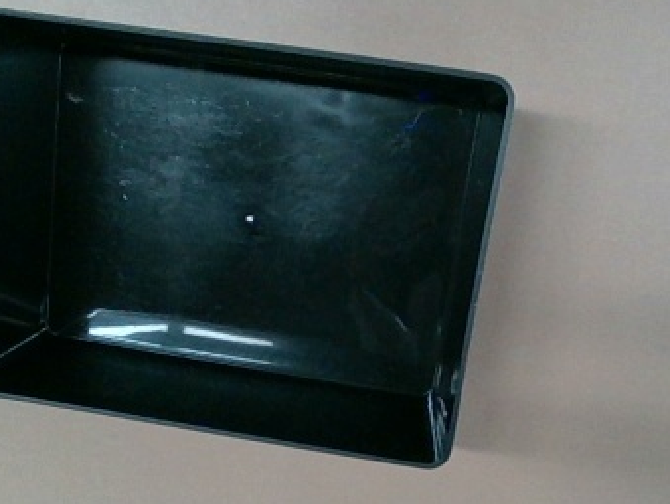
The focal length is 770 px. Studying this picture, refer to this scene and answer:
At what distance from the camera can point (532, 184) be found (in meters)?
0.530

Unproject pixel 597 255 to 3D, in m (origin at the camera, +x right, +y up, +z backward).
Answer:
(0.185, -0.003, -0.532)

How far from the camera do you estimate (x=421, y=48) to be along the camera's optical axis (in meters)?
0.525

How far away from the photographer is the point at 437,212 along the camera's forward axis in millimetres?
540

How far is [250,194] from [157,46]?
0.118 metres

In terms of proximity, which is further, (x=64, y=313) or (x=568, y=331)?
(x=64, y=313)

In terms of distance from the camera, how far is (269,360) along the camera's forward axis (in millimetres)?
572

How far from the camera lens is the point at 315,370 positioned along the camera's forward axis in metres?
0.569

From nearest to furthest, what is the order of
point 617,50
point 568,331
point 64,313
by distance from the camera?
point 617,50, point 568,331, point 64,313

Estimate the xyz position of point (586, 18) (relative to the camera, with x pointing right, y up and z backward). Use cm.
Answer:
(16.8, 15.5, -50.8)

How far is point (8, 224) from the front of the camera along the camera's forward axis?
523mm

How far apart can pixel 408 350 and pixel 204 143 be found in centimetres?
21.0

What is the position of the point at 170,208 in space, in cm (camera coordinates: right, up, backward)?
(-11.9, 3.1, -56.3)

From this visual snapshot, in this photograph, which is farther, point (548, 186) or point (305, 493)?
point (305, 493)

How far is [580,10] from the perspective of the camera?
508 mm

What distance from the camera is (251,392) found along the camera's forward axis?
0.534 metres

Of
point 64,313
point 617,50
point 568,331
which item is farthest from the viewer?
point 64,313

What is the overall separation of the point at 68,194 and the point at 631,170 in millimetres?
403

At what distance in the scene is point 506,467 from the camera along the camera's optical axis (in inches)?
22.24

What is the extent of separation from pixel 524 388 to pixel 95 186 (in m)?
0.347

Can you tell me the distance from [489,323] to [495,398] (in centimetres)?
5.7

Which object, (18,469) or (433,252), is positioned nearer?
(433,252)

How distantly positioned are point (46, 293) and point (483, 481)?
35.8cm
